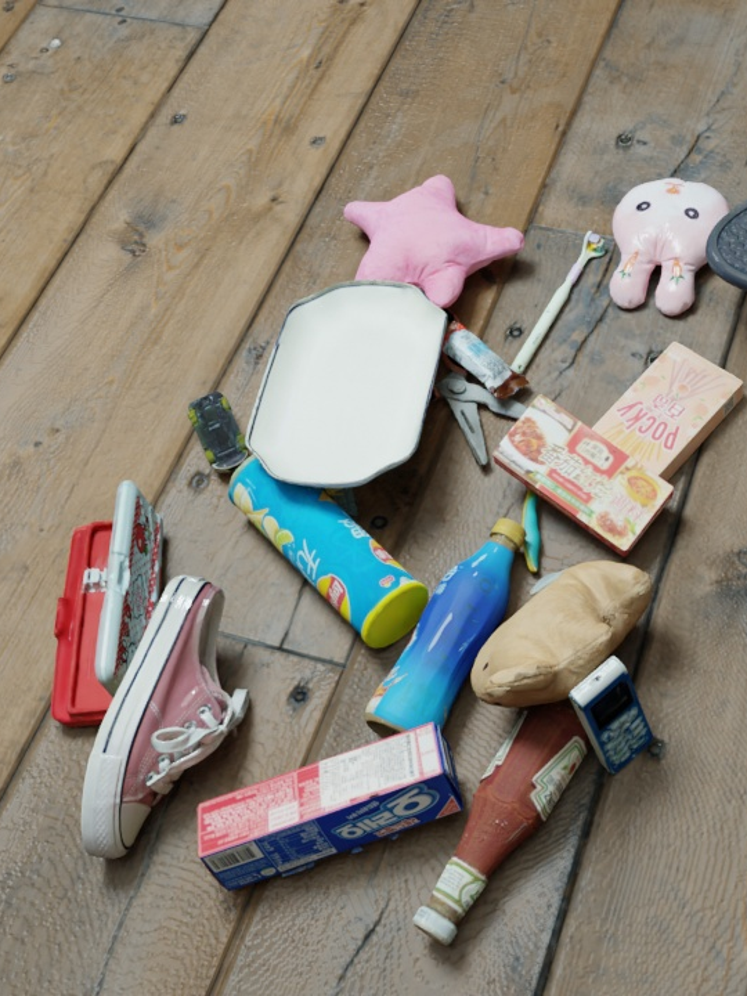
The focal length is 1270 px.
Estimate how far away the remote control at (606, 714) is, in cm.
100.9
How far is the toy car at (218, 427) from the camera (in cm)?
124.3
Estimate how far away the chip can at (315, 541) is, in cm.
114.7
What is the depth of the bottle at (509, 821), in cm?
101.0
